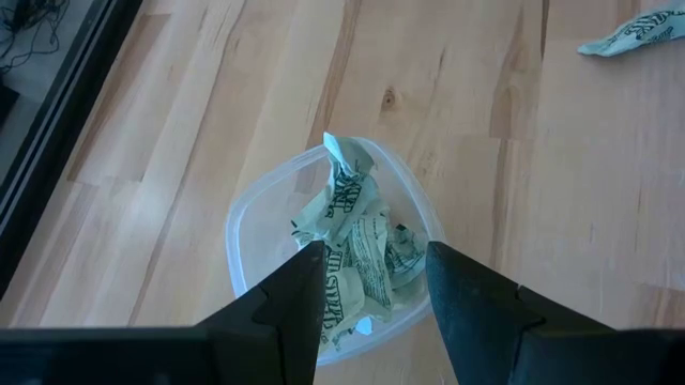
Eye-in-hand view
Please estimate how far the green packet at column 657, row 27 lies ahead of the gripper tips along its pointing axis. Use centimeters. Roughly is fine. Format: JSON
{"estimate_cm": 9}

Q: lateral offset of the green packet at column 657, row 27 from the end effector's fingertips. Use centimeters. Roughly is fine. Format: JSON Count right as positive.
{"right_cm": 14}

